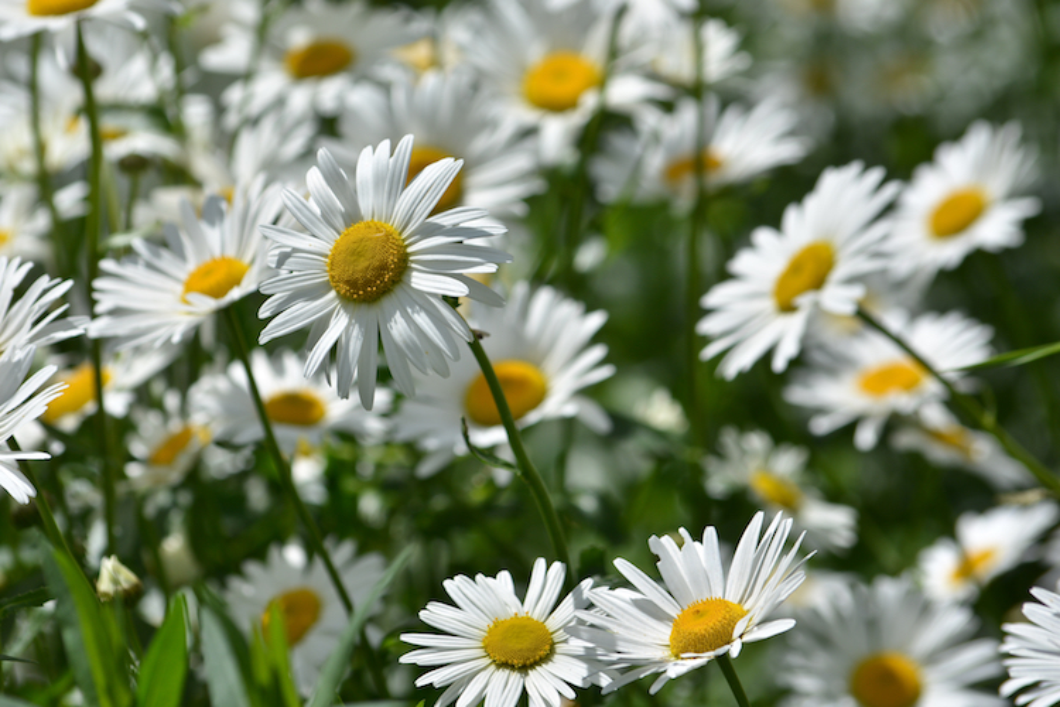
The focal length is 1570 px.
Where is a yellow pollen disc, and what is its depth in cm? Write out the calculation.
Pixel: (513, 388)
Edges: (467, 409), (543, 375)
Size in pixels = √((543 − 467)² + (409 − 375)²) = 83 px
Real size ≈ 2.3 cm
Distance = focal length × real size ÷ size in pixels = 1570 × 2.3 ÷ 83 = 43.5 cm
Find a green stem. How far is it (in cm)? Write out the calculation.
Pixel: (523, 456)
Edges: (472, 337), (568, 574)
Size in pixels = √((568 − 472)² + (574 − 337)²) = 256 px
Real size ≈ 5.7 cm
Distance = focal length × real size ÷ size in pixels = 1570 × 5.7 ÷ 256 = 35.0 cm
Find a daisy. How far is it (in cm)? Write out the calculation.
Pixel: (378, 269)
Edges: (341, 396), (411, 136)
Size in pixels = √((411 − 341)² + (396 − 136)²) = 269 px
Real size ≈ 5.8 cm
Distance = focal length × real size ÷ size in pixels = 1570 × 5.8 ÷ 269 = 33.9 cm
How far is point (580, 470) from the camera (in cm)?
54.3
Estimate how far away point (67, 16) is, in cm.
42.4
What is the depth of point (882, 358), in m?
0.542
